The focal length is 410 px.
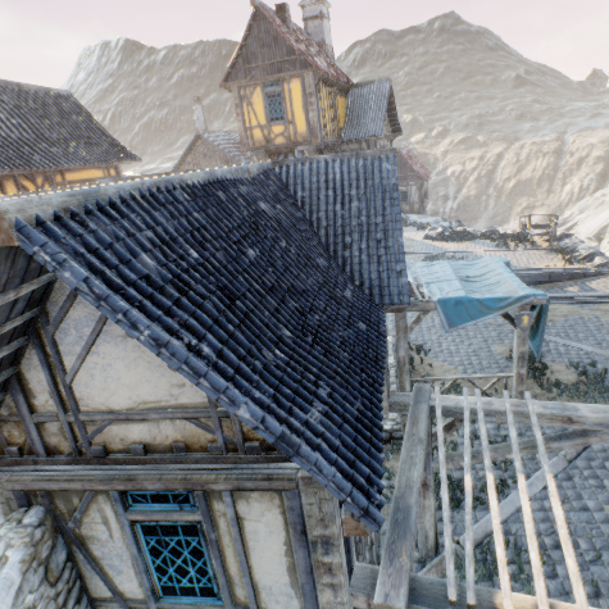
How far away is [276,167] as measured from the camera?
10102 millimetres

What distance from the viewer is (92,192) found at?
13.0 ft

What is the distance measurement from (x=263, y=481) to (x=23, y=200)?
335cm

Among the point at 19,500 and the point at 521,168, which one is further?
the point at 521,168

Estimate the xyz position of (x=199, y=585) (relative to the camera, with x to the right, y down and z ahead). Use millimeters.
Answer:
(-1243, 3371, 5262)

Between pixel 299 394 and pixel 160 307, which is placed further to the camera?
pixel 299 394

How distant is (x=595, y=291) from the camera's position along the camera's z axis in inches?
649

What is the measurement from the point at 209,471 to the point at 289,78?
18.0m

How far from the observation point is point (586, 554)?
648 cm

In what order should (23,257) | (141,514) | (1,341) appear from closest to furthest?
(23,257) → (1,341) → (141,514)

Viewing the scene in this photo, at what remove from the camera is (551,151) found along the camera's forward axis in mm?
62433

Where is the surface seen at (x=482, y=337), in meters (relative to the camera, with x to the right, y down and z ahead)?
(6.09, 1.11, 13.59)

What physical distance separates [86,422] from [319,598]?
3.38 m

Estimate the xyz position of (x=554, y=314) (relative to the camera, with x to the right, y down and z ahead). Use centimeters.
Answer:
(922, 36, 1445)

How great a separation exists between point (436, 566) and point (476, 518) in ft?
4.07

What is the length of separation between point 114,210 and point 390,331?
12164 millimetres

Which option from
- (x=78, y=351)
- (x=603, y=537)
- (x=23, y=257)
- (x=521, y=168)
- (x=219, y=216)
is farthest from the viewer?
(x=521, y=168)

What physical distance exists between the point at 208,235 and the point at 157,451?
2.58 metres

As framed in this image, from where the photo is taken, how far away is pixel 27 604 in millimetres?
4565

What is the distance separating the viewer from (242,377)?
3.83 metres

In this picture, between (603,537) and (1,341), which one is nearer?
(1,341)

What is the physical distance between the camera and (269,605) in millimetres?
5196

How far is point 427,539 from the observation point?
6.74 metres
